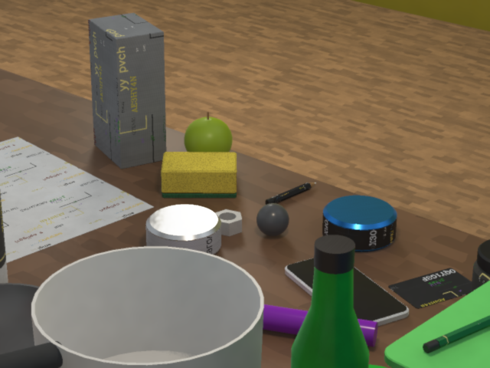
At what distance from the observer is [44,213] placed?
145.5 centimetres

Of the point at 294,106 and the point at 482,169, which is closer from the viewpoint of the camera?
the point at 482,169

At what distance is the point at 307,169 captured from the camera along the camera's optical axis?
3.120 meters

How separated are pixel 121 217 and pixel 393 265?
1.091 feet

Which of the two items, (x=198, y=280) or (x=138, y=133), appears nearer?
(x=198, y=280)

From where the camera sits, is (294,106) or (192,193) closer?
(192,193)

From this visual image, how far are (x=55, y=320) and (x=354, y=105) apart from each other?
2514 millimetres

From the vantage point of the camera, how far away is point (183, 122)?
3409 mm

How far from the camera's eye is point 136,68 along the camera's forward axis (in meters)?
1.528

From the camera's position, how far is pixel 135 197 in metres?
1.497

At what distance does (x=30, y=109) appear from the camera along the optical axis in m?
1.764

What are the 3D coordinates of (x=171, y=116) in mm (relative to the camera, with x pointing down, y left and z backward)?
(-193, 211, -3450)

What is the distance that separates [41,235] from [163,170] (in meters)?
0.175

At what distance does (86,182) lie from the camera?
153.5 cm

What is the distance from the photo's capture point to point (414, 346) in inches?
38.33

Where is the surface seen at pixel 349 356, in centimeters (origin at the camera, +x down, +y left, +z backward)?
(12.9, -7.8, -90.7)

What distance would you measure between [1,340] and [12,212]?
11.51 inches
